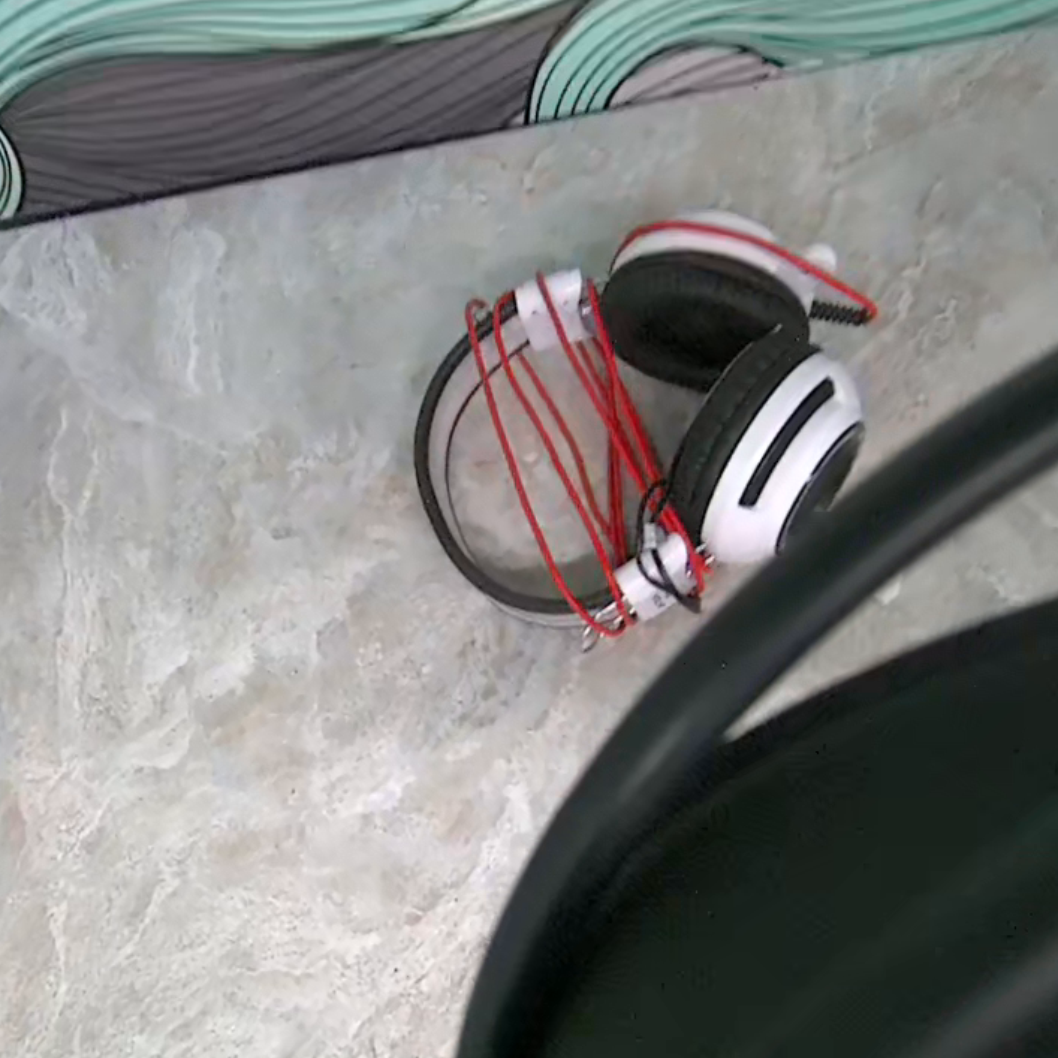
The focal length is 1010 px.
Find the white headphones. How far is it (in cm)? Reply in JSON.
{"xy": [702, 310], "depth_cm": 46.6}
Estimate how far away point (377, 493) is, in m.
0.552
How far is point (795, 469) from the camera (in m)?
0.430
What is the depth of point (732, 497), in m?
0.437
